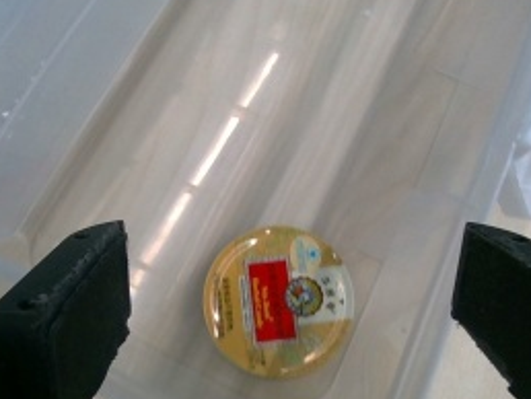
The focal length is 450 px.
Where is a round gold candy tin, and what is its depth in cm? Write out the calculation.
Location: (278, 288)
Opposite edges: (278, 227), (278, 377)
Size in pixels = 377 − 227 = 150 px
True size ≈ 6.8 cm
Distance from the camera = focal length × true size ÷ size in pixels = 450 × 6.8 ÷ 150 = 20.4 cm
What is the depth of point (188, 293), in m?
0.234
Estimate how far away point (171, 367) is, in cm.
22.4
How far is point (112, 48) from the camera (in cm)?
27.6
